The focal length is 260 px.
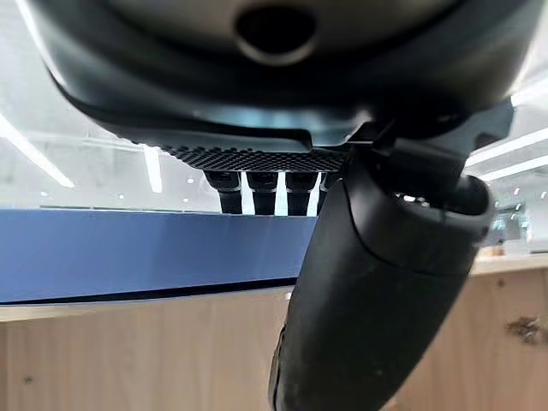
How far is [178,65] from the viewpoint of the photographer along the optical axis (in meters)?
0.049

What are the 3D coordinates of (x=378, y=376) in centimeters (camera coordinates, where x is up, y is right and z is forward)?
(-4.6, 2.7, 7.5)

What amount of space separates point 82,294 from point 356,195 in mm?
106

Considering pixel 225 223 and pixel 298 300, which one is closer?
pixel 298 300

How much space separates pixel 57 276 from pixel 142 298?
0.030m

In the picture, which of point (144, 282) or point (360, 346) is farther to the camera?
point (144, 282)

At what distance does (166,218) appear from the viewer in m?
0.110

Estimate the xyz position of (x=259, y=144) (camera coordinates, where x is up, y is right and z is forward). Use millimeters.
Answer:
(18, -7, 66)

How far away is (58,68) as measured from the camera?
0.166 feet

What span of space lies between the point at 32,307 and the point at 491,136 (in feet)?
0.504

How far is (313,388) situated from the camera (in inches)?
3.26

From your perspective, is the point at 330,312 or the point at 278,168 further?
the point at 278,168

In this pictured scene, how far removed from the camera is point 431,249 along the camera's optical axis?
0.062m

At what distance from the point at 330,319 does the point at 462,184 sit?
49mm

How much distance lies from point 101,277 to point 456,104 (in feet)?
0.413

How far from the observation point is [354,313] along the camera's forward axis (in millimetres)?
71

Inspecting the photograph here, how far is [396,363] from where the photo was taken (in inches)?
2.88

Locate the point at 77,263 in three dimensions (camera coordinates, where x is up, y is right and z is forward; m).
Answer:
(-0.018, -0.079, 0.098)

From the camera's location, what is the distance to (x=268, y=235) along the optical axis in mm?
129

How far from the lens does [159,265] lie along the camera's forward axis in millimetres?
108
